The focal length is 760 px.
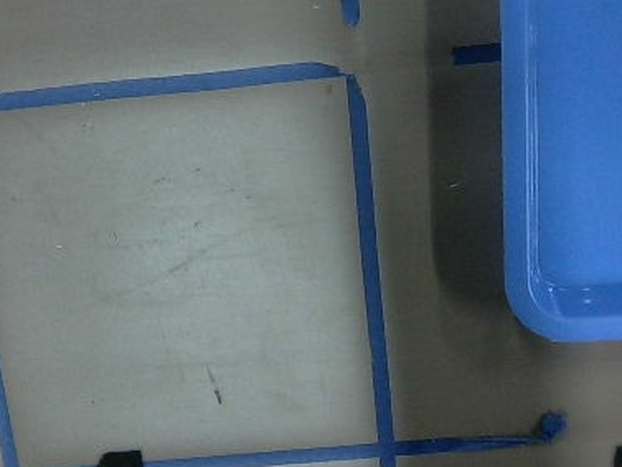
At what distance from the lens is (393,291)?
0.464 metres

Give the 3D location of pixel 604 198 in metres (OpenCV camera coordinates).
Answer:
(0.171, -0.020, 0.442)

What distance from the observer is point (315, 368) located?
47.9 centimetres

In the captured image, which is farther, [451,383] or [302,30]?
[451,383]

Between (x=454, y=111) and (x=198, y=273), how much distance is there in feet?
0.591

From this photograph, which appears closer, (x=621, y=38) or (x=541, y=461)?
(x=621, y=38)

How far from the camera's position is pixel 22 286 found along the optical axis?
1.554 feet

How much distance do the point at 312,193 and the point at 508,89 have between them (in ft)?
0.419

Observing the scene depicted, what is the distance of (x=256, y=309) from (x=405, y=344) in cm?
9.3

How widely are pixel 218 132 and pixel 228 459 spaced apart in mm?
209

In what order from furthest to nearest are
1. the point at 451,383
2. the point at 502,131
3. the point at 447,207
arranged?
the point at 451,383
the point at 447,207
the point at 502,131

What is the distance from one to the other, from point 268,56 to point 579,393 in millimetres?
279

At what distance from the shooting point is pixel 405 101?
433 millimetres

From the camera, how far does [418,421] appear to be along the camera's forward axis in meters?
0.485

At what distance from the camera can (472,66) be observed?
0.426 meters

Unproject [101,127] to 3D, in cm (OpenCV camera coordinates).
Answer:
(-12.2, -6.2, 44.5)

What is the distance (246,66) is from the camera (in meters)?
0.432

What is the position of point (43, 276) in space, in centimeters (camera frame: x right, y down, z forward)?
(-16.3, 2.6, 47.1)

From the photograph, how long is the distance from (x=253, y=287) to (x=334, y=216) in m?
0.066

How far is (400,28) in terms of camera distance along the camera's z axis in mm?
423

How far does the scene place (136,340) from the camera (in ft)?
1.573

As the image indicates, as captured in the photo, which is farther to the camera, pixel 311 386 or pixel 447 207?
pixel 311 386

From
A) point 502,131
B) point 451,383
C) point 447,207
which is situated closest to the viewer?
point 502,131
